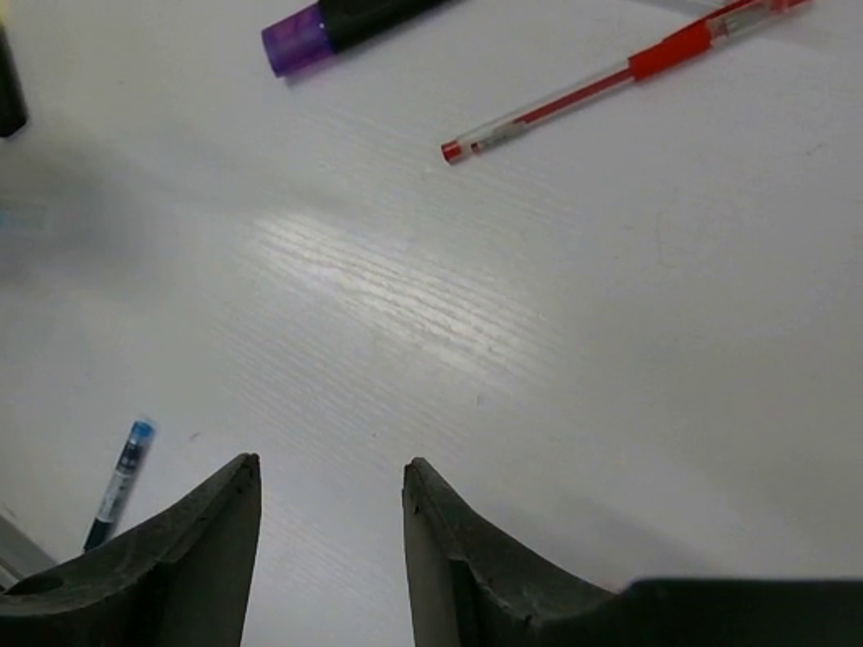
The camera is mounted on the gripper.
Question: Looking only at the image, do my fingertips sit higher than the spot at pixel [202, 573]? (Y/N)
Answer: Y.

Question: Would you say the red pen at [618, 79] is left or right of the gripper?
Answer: right

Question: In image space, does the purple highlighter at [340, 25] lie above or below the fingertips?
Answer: Above.

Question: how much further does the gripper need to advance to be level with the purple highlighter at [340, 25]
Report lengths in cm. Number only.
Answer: 24.4

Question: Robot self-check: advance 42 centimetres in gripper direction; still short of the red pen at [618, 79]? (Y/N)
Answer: N.

